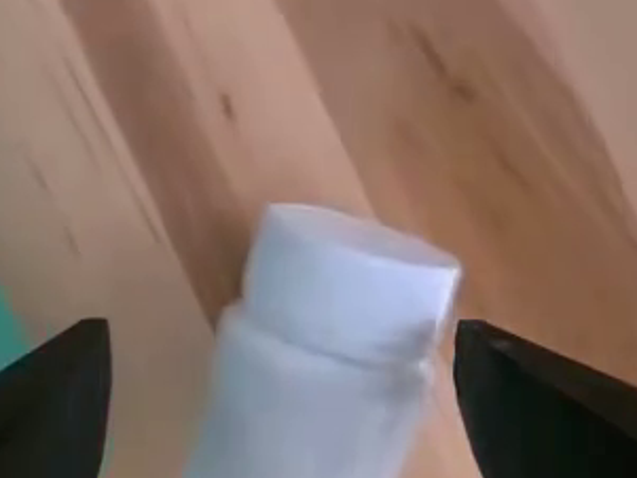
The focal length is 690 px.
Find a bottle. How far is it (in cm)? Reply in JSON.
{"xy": [331, 331], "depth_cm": 10.9}
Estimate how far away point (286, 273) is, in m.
0.112
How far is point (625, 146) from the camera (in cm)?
12.4
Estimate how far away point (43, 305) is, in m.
0.167
